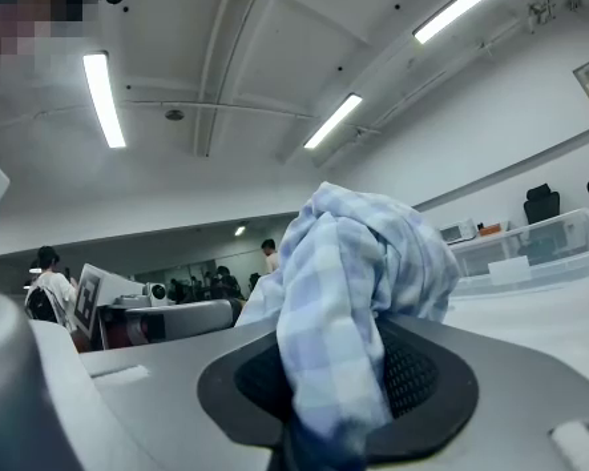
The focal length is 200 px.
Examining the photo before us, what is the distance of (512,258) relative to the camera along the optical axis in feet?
1.473

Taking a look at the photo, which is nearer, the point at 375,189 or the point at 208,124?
the point at 208,124

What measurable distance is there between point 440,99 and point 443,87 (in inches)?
8.04

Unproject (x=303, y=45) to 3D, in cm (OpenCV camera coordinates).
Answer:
(-0.4, -215.5, 172.5)

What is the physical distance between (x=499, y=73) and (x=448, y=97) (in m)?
0.846

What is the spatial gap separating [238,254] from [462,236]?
518.2 centimetres

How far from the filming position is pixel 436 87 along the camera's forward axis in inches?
82.54

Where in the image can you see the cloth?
(351,277)

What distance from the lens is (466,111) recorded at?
1.855 m

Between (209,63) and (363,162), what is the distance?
329.8cm

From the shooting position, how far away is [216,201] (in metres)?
3.393

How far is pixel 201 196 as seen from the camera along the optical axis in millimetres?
3296

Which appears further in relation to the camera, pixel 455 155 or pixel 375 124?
pixel 375 124

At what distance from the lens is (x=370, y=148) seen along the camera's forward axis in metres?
3.610

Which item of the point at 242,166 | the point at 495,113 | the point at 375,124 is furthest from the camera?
the point at 242,166

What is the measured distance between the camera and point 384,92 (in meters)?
2.445

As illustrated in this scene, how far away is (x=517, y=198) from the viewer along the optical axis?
1603 mm

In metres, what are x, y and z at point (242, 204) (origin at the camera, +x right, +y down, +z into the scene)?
(-0.937, -0.544, 3.598)
